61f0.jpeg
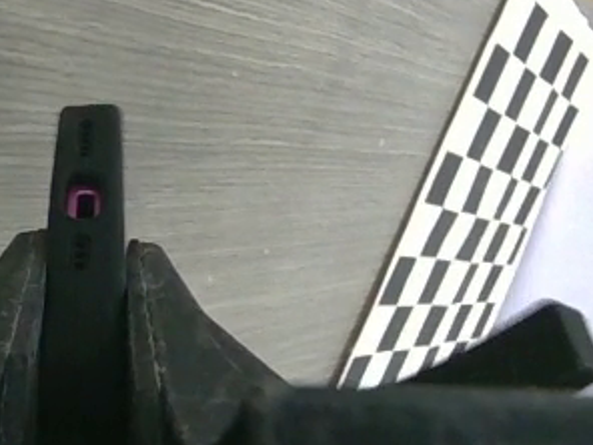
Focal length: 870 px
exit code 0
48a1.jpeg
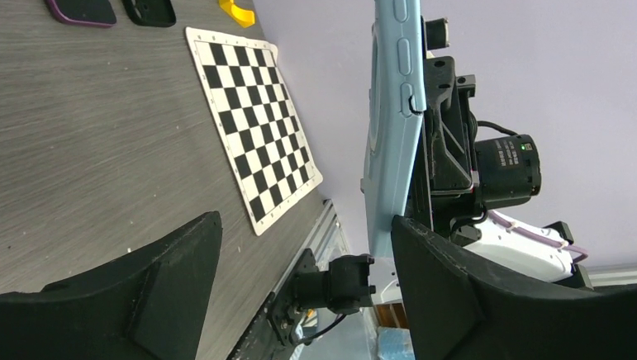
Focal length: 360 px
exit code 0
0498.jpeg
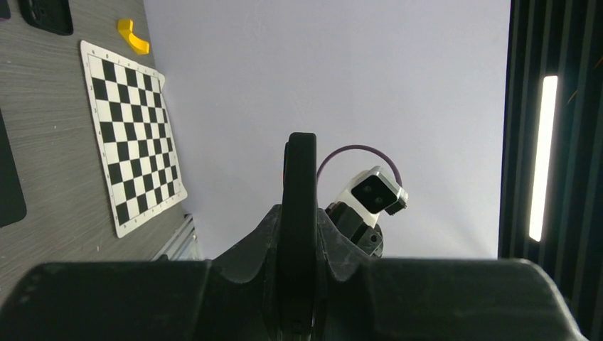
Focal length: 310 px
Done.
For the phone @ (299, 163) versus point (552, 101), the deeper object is point (552, 101).
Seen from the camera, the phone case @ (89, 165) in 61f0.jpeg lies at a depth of 13 cm.
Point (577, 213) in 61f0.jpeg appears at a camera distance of 86 cm.
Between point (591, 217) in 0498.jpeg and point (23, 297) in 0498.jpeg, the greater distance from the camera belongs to point (591, 217) in 0498.jpeg.
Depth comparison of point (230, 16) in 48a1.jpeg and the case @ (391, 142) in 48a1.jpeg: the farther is point (230, 16) in 48a1.jpeg.
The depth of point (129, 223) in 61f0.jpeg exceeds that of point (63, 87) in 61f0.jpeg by 6 cm.
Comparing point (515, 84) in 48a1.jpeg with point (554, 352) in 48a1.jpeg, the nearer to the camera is point (554, 352) in 48a1.jpeg.
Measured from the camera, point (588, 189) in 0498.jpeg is 192 cm away.
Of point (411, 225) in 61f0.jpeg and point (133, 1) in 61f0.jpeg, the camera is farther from point (411, 225) in 61f0.jpeg.
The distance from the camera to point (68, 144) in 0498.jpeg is 44 cm.
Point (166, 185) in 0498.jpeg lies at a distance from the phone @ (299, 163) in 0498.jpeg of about 71 cm.
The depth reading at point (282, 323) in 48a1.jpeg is 57 cm.
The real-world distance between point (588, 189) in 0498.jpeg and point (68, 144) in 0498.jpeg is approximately 262 cm.
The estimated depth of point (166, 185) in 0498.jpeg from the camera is 75 cm.
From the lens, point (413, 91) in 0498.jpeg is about 84 cm away.
